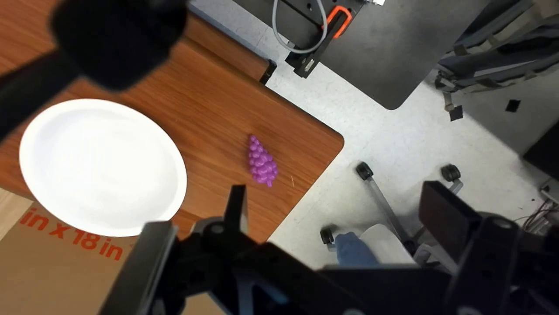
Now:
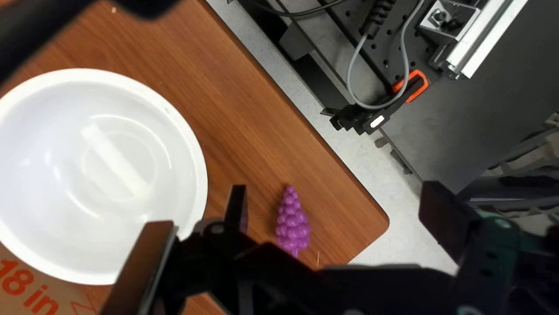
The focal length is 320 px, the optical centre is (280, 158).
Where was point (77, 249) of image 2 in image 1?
[117, 214]
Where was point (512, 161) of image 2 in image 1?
[498, 33]
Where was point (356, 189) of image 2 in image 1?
[307, 123]
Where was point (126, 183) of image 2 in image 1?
[133, 162]
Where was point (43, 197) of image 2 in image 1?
[81, 187]
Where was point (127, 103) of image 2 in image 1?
[106, 112]
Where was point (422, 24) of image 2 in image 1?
out of view
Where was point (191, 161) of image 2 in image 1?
[164, 144]
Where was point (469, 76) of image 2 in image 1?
[381, 2]
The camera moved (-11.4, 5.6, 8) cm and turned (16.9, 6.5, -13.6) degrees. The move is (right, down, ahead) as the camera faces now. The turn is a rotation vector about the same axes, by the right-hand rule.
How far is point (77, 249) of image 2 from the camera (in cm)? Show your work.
Match in image 1: (117, 214)
Lens distortion: small
With the camera's turn undone = (117, 214) rotated by (-16.9, -6.5, 13.6) degrees = (29, 274)
Disparity in x = 29 - 77 = -48 px
Pixels from centre = 29 - 280 = -251 px
Depth = (focal length * move right - pixels from centre * move ahead) / disparity = (320 * (-11.4) - (-251) * 8) / (-48) = (-3648 - (-2008)) / (-48) = -1640 / (-48) = 34.2 cm
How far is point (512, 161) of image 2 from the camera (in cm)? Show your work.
Match in image 1: (498, 33)
Lens distortion: small
With the camera's turn undone = (498, 33) rotated by (-16.9, -6.5, 13.6) degrees = (451, 181)
Disparity in x = 451 - 512 = -61 px
Pixels from centre = 451 - 280 = 171 px
Depth = (focal length * move right - pixels from centre * move ahead) / disparity = (320 * (-11.4) - 171 * 8) / (-61) = (-3648 - 1368) / (-61) = -5016 / (-61) = 82.2 cm
